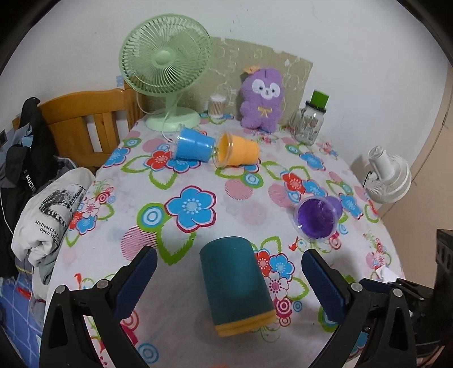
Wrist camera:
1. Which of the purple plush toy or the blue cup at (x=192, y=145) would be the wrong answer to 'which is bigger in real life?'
The blue cup
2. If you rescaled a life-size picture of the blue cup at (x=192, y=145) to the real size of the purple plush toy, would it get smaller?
No
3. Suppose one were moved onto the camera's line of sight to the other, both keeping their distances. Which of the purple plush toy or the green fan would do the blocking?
The green fan
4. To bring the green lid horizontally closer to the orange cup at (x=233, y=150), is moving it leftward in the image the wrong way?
No
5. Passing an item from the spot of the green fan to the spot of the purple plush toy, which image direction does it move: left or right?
Right
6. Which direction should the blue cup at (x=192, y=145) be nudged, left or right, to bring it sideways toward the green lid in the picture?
Right
